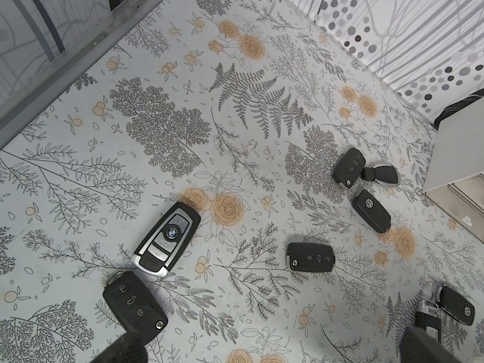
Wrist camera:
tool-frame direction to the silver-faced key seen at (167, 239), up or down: down
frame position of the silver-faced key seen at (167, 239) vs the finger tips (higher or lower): higher
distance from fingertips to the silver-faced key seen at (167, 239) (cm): 21
